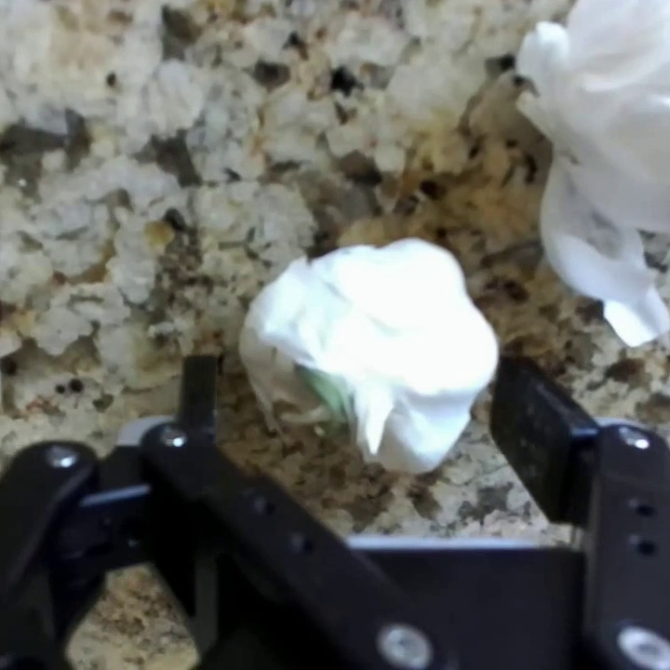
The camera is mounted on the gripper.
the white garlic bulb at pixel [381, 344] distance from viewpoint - 0.13 m
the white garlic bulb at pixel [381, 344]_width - 0.05 m
